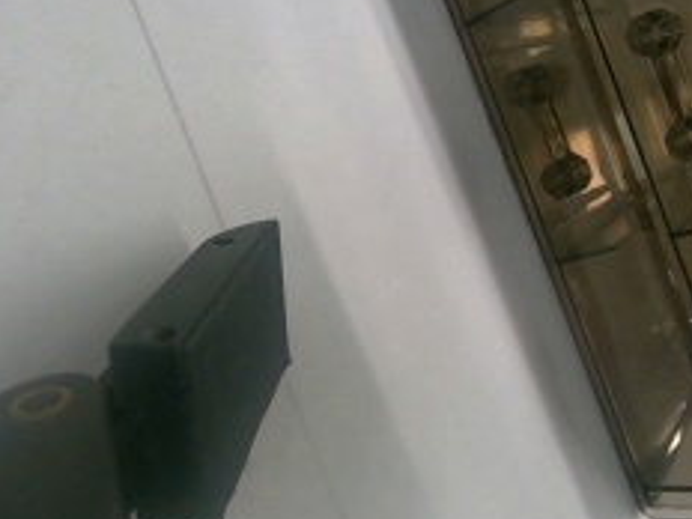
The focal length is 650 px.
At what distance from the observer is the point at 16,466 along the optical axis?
0.06m

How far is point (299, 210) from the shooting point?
0.13 meters

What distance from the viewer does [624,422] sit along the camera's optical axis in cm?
17.9

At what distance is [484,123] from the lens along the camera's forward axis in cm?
17.7

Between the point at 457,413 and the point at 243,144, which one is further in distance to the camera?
the point at 457,413

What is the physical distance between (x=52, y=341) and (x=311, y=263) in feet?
0.16

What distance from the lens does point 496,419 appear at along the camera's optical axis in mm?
157

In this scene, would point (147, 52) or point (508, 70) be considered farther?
point (508, 70)

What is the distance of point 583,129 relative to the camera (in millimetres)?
159

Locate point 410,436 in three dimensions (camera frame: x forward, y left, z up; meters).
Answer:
(0.138, -0.014, -0.037)

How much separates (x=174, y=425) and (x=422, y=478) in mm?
83

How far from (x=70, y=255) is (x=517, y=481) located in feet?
0.37

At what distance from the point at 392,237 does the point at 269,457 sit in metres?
0.05

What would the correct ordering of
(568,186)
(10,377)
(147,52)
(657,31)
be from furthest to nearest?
(568,186)
(657,31)
(147,52)
(10,377)

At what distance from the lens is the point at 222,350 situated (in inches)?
2.90

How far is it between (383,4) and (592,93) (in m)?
0.06

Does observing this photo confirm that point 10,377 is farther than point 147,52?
No

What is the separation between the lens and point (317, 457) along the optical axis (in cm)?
12.2

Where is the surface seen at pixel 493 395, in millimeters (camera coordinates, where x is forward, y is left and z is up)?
(158, -37, -33)

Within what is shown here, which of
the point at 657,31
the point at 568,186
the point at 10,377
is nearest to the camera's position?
the point at 10,377

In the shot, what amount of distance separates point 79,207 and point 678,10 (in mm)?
128

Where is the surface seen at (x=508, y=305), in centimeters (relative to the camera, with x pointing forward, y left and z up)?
(16.8, -4.3, -1.2)

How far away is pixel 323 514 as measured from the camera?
0.396ft
